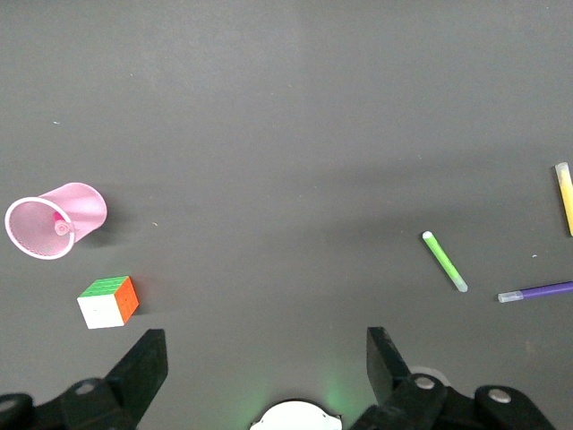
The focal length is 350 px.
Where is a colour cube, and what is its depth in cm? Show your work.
Location: (108, 300)
Opposite edges: (103, 278), (113, 327)
Apparent size = sqrt((113 - 103)**2 + (327 - 278)**2) = 50 px
Physical size ~ 8.5 cm
Depth = focal length * physical size / apparent size = 350 * 8.5 / 50 = 59.5 cm
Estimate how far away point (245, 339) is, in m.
0.641
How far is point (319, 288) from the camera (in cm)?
60.2
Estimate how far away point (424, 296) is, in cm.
60.4
